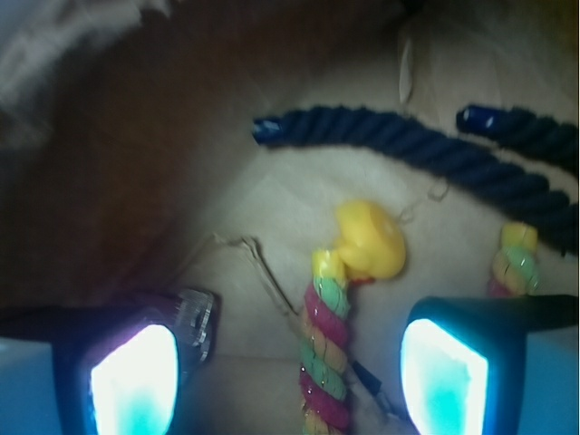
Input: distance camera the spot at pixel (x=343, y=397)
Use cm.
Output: 11.1
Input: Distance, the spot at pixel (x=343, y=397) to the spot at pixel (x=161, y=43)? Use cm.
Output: 14.2
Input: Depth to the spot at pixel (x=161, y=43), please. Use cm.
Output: 9.6
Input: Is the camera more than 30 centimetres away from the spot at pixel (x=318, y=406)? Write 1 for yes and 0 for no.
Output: 0
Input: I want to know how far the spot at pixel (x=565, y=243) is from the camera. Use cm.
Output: 10.5
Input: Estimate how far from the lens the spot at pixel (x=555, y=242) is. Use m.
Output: 0.108
